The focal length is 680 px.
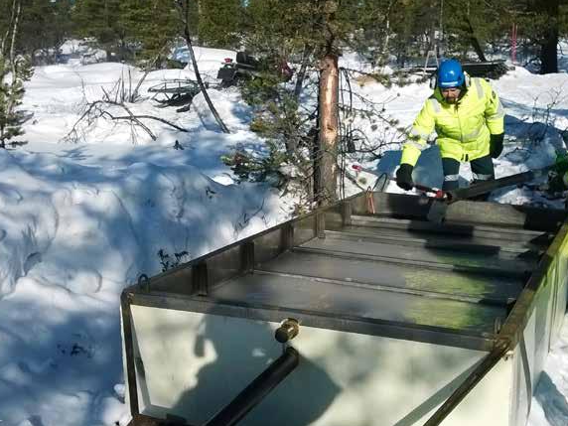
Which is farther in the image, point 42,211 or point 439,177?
point 439,177

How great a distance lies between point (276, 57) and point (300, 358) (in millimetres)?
4476

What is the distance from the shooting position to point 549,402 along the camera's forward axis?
10.8ft

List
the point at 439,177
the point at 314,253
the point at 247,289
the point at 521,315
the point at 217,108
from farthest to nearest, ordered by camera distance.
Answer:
the point at 217,108
the point at 439,177
the point at 314,253
the point at 247,289
the point at 521,315

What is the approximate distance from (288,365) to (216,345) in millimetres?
369

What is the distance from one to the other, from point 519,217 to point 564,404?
7.04 ft

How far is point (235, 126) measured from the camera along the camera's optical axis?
42.5 feet

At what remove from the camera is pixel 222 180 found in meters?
7.78

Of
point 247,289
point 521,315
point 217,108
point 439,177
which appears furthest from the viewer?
point 217,108

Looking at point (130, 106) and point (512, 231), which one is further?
point (130, 106)

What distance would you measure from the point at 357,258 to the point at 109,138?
29.1 ft

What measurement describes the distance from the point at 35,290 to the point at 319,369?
2568 mm

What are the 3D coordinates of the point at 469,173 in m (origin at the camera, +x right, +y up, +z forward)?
(2.24, 0.48, 8.13)

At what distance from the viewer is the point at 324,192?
6705 mm

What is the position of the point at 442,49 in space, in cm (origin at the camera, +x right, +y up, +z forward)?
(633, 655, 2697)

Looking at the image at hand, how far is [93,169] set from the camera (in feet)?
21.2

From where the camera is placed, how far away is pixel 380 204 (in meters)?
5.77

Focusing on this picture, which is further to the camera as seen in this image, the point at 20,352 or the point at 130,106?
the point at 130,106

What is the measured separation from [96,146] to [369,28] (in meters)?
5.09

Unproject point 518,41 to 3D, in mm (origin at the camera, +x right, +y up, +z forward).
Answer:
(11891, 8698, 34063)

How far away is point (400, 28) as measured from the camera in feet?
24.8

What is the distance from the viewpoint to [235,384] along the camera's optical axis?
2.70 m

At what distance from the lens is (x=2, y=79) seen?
10.4 m
